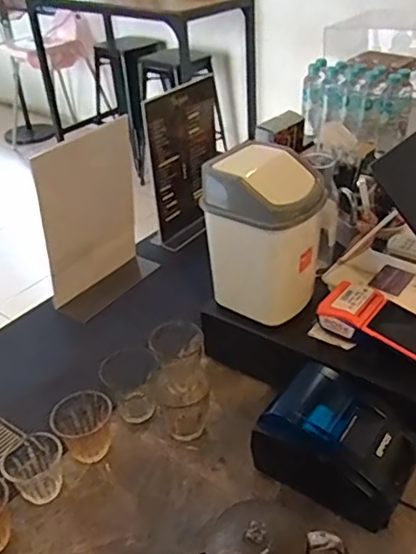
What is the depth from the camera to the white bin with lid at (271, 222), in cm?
76.5
